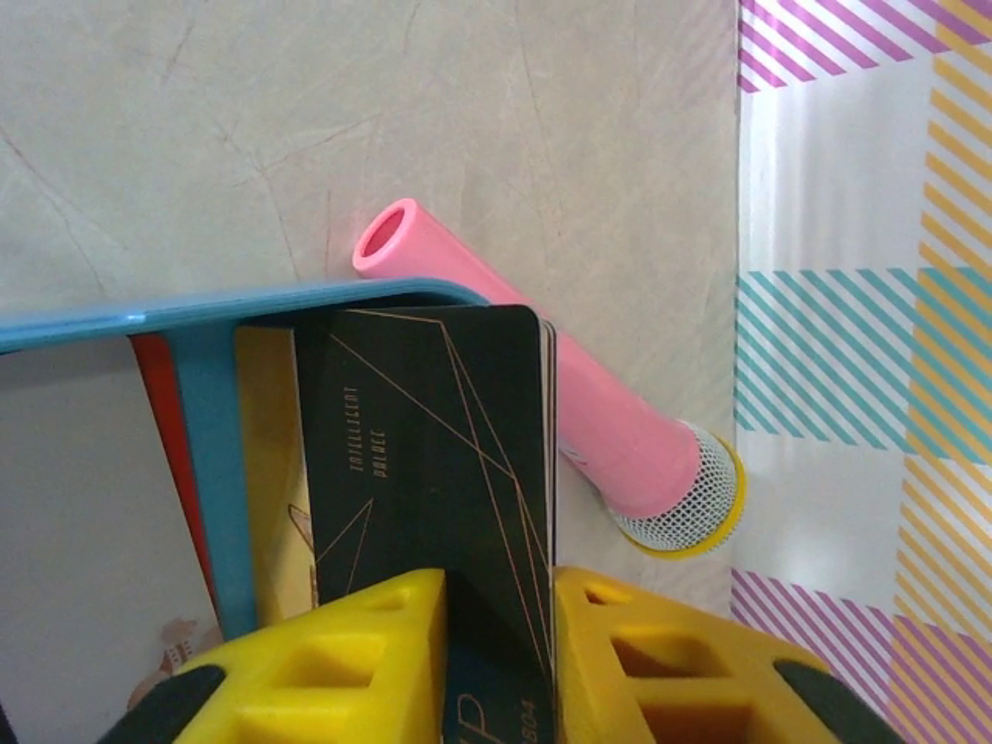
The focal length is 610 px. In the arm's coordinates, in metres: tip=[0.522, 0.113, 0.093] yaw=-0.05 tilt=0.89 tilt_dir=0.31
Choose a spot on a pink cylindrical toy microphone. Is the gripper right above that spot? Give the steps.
Pink cylindrical toy microphone: pixel (670, 481)
Spot straight below the gripper: (498, 603)
Gap right in the image ≈ 0.118 m
Gap up in the image ≈ -0.020 m (as if seen from straight overhead; perspective puts the point's pixel above the landing spot)
Image right, in the arm's axes = (cos(yaw), sin(yaw)) = (cos(-0.05), sin(-0.05)) = (0.999, -0.050)
Image up, in the arm's axes = (-sin(yaw), cos(yaw)) = (0.050, 0.999)
Move = gap right · image right + gap up · image up = 0.118 · (0.999, -0.050) + (-0.020) · (0.050, 0.999) = (0.117, -0.026) m
Target = tip + move = (0.522, 0.113) + (0.117, -0.026) = (0.639, 0.087) m
Length of the move = √(0.117² + (-0.026)²) = 0.120 m
Lined up (within 0.02 m)? 0.120 ≥ 0.02, so no
